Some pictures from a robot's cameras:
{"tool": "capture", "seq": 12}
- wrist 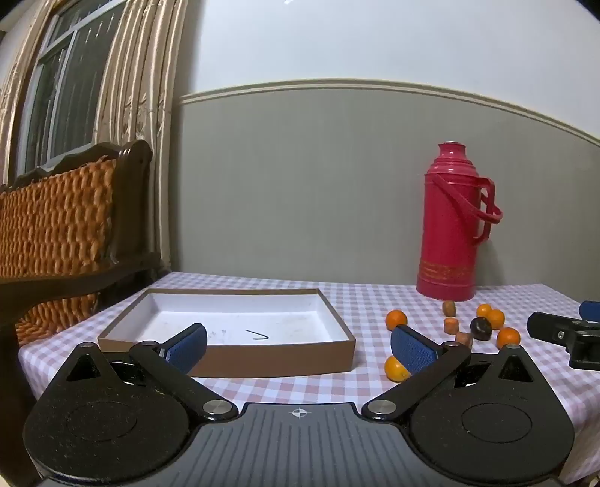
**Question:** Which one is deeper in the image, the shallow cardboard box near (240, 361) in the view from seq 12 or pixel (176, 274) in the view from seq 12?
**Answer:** Pixel (176, 274) in the view from seq 12 is the more distant one.

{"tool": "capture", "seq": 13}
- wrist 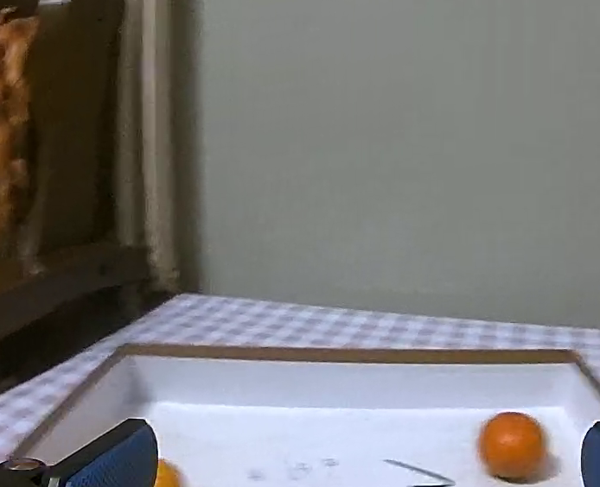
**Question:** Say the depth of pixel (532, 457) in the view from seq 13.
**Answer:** 33.2 centimeters or so.

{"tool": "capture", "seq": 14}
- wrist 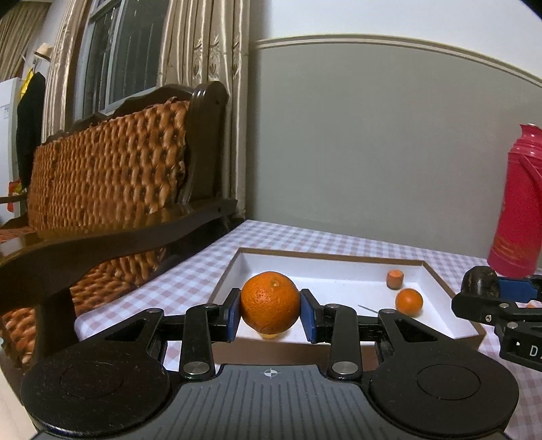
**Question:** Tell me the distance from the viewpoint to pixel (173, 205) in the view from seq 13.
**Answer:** It's about 83.0 centimeters away.

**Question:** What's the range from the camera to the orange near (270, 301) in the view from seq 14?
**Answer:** I'd say 12.9 centimeters.

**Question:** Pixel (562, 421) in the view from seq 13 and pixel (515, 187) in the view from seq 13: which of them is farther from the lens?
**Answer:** I'd go with pixel (515, 187) in the view from seq 13.

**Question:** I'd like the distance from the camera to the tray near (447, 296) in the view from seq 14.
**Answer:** 29.9 centimeters, roughly.

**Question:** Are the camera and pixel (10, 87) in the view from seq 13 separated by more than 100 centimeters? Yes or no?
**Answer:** no

